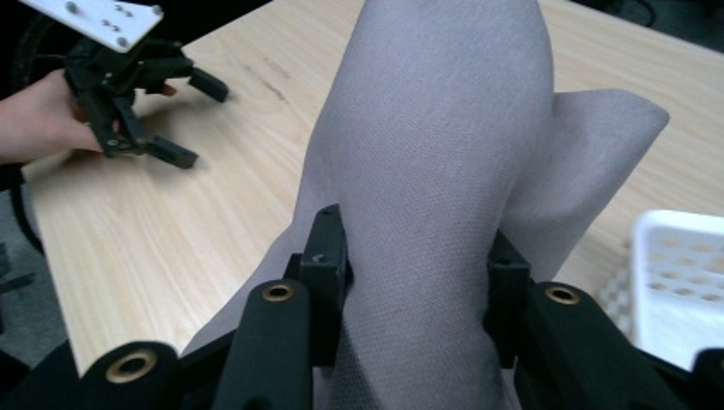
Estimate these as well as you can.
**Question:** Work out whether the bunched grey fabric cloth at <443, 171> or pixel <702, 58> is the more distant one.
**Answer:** Pixel <702, 58>.

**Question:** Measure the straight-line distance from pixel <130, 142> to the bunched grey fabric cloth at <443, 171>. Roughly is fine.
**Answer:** About 34 cm.

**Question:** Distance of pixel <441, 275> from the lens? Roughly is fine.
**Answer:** About 7 cm.

